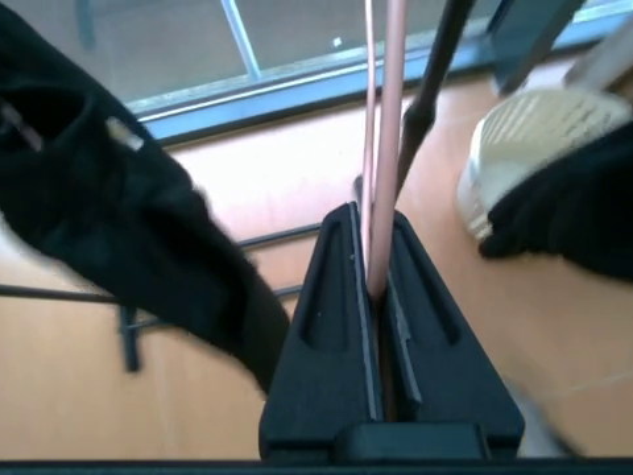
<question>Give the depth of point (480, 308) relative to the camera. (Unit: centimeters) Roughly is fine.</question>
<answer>About 113cm.</answer>
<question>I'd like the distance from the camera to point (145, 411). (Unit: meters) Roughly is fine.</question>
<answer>1.12m from the camera.</answer>
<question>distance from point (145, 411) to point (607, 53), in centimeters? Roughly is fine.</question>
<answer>Around 136cm, point to point.</answer>
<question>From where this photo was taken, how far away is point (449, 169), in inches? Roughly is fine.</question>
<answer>47in from the camera.</answer>
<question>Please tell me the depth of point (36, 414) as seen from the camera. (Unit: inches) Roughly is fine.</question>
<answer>Estimated at 45in.</answer>
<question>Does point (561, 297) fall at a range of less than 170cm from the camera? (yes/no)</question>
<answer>Yes</answer>
